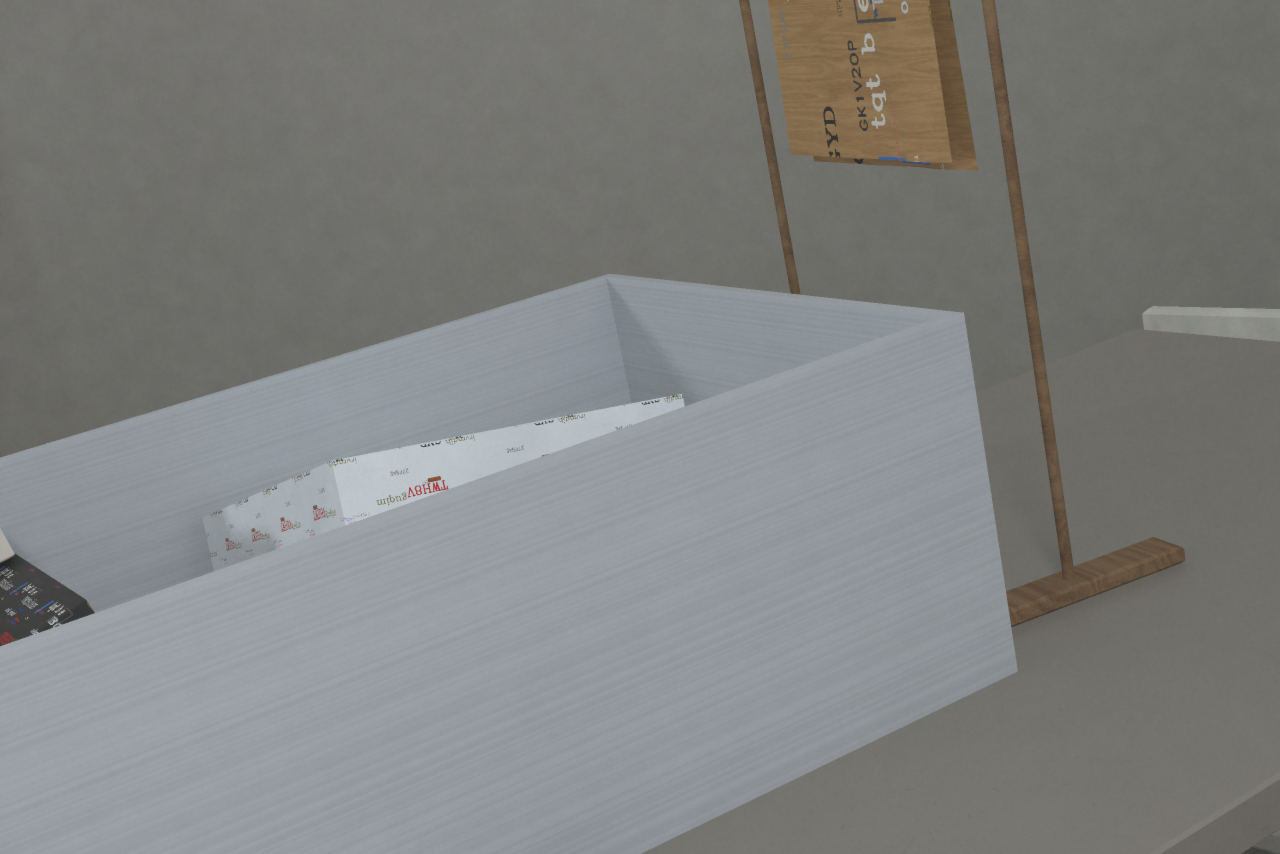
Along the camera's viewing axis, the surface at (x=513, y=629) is 0.87 meters out.
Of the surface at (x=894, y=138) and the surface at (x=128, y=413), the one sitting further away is the surface at (x=128, y=413).
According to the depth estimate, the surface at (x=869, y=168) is 4.18 meters from the camera.
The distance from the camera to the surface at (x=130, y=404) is 4.44 meters.
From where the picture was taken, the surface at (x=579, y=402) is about 1.32 meters away.
